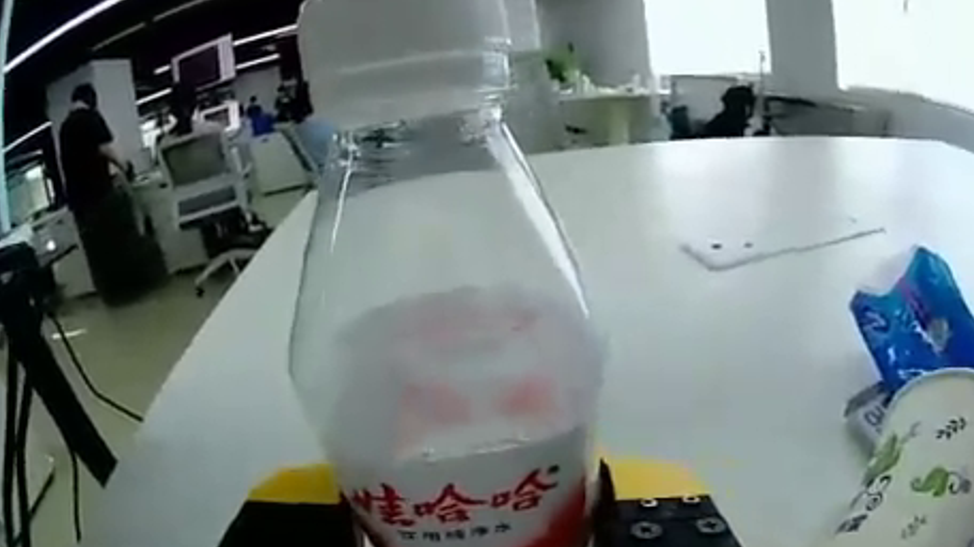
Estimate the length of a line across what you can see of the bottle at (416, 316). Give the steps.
Physical span ~ 5.0 cm
Endpoints: (292, 352), (575, 271)
Span in pixels = sqrt((575 - 292)**2 + (352 - 271)**2) = 294 px
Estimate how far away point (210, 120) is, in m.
2.772
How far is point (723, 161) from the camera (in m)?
0.702
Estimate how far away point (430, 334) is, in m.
0.065
